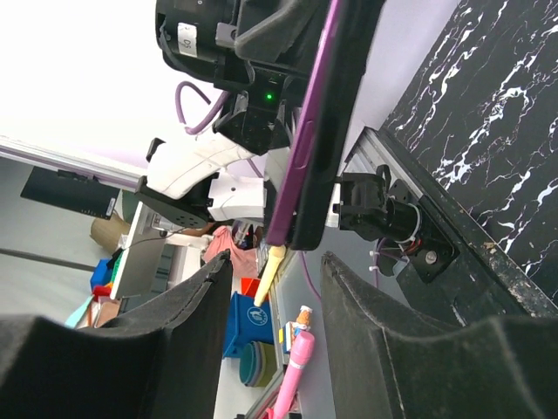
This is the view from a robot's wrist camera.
Given the point at (275, 23) and the point at (527, 104), return the one farther from the camera. Farther: the point at (527, 104)
Need depth of the point at (190, 225) from the camera. [centimetres] About 53.9 cm from the camera.
I want the one farther from the camera, the point at (376, 146) or the point at (501, 314). The point at (376, 146), I'd say.
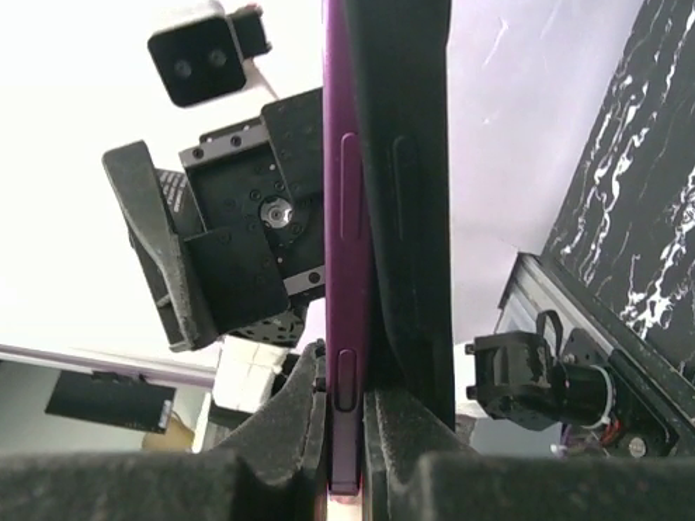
Given the point at (197, 157) and the point at (542, 462), return the one farther from the camera. Farther: the point at (197, 157)
Need depth of the point at (223, 329) from the camera. [centimetres] About 26.7 cm from the camera.
I want the one farther from the camera, the point at (27, 320) or the point at (253, 188). The point at (27, 320), I'd say.
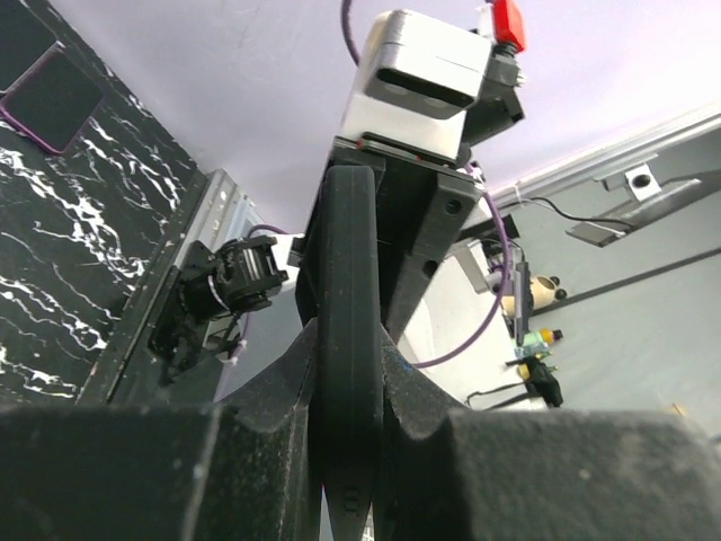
Given the point at (651, 308) and the point at (389, 53), return the one farther from the camera. Farther: the point at (651, 308)
Need depth of the point at (255, 145) from the camera. [centimetres] About 75.1 cm from the camera.
I want the one farther from the camera, the point at (62, 514) or the point at (362, 231). The point at (362, 231), I'd say.
